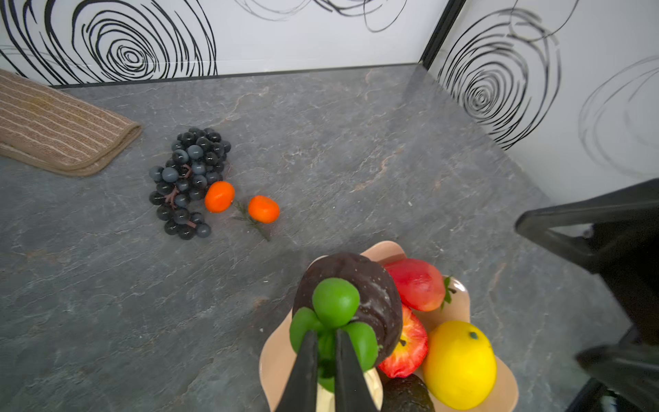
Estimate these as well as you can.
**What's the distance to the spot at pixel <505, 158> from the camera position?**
54.7 centimetres

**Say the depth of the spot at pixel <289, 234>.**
34.0 centimetres

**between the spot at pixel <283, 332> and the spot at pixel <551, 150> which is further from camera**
The spot at pixel <551, 150>

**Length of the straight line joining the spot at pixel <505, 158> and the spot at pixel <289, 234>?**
54.3 centimetres

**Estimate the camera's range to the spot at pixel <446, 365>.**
21.3 centimetres

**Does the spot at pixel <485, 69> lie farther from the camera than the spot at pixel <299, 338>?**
Yes

